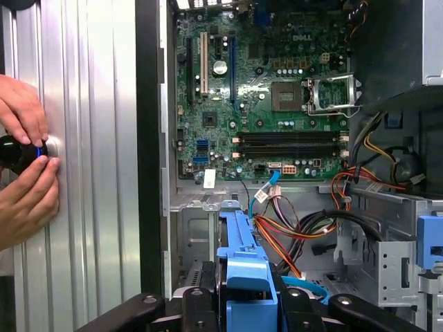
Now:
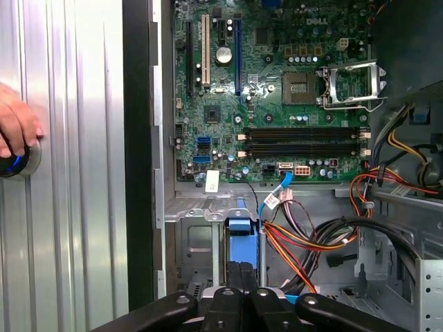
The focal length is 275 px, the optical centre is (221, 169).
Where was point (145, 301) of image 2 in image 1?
[154, 276]
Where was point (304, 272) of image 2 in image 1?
[289, 257]
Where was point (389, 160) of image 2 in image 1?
[366, 160]
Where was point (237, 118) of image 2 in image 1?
[232, 123]
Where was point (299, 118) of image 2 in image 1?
[286, 123]
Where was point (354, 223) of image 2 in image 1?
[333, 215]
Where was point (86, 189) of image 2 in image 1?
[97, 187]
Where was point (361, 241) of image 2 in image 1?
[339, 230]
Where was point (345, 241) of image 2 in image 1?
[325, 230]
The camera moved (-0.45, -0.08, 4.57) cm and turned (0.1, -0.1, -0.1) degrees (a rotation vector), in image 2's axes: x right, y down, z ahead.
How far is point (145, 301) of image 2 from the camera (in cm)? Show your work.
In image 1: (154, 276)
Lens distortion: small
Without the rotation = (154, 276) rotated by (-0.1, 0.1, 0.1) degrees = (154, 276)
Parallax in y = 276 - 301 = -25 px
Pixels from centre = 276 - 169 = 107 px
Depth = (focal length × move down - pixels from centre × move ahead) / parallax = (275 × (-0.08) - 107 × 4.57) / (-25) = (-22 - 488.99) / (-25) = -510.99 / (-25) = 20.4 cm
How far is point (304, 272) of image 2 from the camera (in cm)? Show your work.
In image 1: (289, 257)
Lens distortion: small
Without the rotation = (289, 257) rotated by (-0.1, 0.1, 0.1) degrees = (289, 258)
Parallax in x = 289 - 304 = -15 px
Pixels from centre = 289 - 221 = 68 px
Depth = (focal length × move right - pixels from centre × move ahead) / parallax = (275 × (-0.45) - 68 × 4.57) / (-15) = (-123.75 - 310.76) / (-15) = -434.51 / (-15) = 29.0 cm
